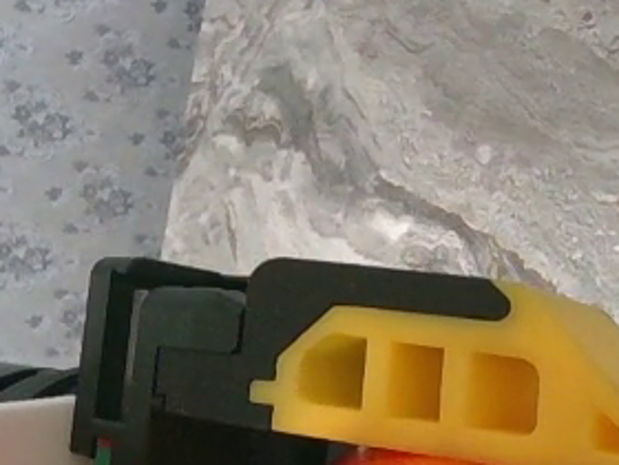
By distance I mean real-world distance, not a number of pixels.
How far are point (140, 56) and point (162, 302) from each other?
0.672 metres

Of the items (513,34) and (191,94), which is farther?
(191,94)

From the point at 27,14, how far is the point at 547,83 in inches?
18.43

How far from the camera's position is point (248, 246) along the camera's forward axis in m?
0.641

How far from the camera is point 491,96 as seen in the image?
1.467 feet

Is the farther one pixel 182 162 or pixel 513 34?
pixel 182 162

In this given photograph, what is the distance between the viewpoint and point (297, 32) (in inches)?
24.03

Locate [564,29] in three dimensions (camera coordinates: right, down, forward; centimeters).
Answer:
(12.2, -9.6, 41.0)

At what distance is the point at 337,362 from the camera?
11.7 cm

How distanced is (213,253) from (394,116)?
0.743ft

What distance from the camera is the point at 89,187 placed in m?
0.780

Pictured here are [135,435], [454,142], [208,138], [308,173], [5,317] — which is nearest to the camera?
[135,435]

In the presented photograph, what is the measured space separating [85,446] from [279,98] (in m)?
0.493

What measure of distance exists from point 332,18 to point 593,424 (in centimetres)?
50.3

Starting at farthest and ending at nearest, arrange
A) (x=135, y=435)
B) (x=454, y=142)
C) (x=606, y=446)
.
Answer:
(x=454, y=142)
(x=135, y=435)
(x=606, y=446)

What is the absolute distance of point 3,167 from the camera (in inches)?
29.16

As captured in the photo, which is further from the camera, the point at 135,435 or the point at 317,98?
the point at 317,98

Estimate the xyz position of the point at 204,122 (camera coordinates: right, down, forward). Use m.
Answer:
(-0.083, -0.087, 0.715)

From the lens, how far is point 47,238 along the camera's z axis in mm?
771

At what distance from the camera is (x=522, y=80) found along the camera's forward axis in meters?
0.430

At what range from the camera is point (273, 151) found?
2.042 ft

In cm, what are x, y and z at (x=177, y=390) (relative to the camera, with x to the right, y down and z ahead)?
(-2.0, 2.4, 13.1)

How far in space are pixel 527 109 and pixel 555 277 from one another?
0.283 ft
